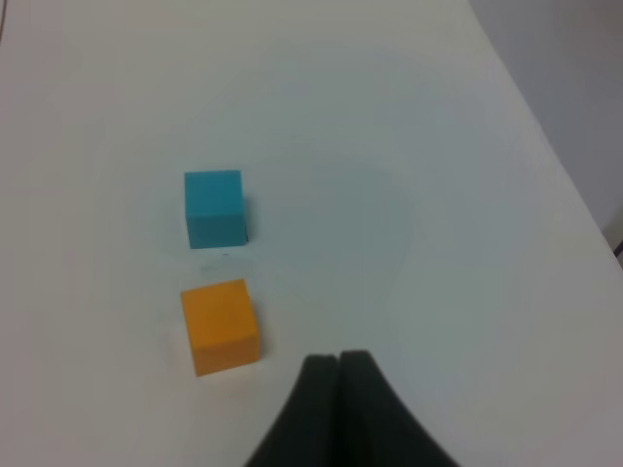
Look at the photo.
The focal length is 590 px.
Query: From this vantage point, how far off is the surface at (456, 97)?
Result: 22.7 in
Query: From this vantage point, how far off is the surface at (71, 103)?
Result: 20.5 in
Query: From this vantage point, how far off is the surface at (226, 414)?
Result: 14.3 in
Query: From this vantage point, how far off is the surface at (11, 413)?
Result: 13.9 in
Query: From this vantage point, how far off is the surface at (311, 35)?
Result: 24.3 in
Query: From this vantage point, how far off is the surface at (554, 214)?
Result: 19.3 in
